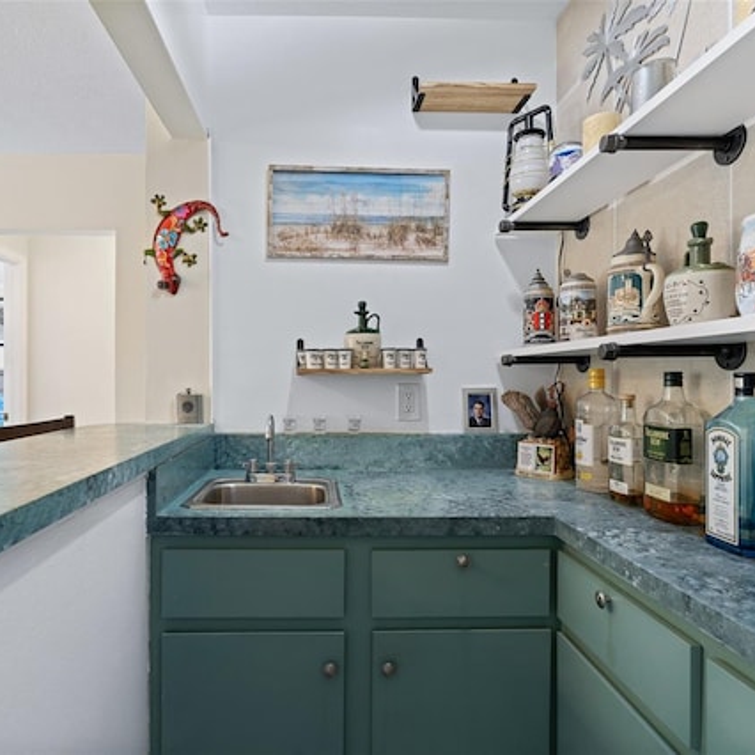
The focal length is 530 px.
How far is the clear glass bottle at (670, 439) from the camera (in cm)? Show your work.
Endpoints: (673, 371), (673, 523)
Real span ≈ 37.1 cm
Span in pixels = 523 − 371 = 152 px
Depth = focal length × real span ÷ span in pixels = 530 × 37.1 ÷ 152 = 129.4 cm
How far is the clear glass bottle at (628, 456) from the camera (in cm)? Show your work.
Endpoints: (623, 394), (626, 504)
Real span ≈ 29.7 cm
Span in pixels = √((626 − 623)² + (504 − 394)²) = 110 px
Depth = focal length × real span ÷ span in pixels = 530 × 29.7 ÷ 110 = 143.1 cm
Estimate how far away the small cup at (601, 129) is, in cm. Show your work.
Endpoints: (582, 149), (620, 114)
Real span ≈ 13.6 cm
Span in pixels = √((620 − 582)² + (149 − 114)²) = 52 px
Depth = focal length × real span ÷ span in pixels = 530 × 13.6 ÷ 52 = 138.6 cm
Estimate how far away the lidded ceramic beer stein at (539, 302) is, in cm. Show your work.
Endpoints: (539, 269), (539, 342)
Real span ≈ 25.9 cm
Span in pixels = 342 − 269 = 73 px
Depth = focal length × real span ÷ span in pixels = 530 × 25.9 ÷ 73 = 188.0 cm
